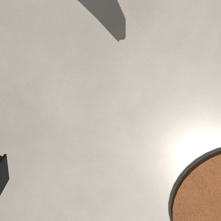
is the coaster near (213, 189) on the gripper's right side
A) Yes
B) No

A

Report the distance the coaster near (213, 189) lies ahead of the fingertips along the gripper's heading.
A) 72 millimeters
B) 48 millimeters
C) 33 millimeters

A

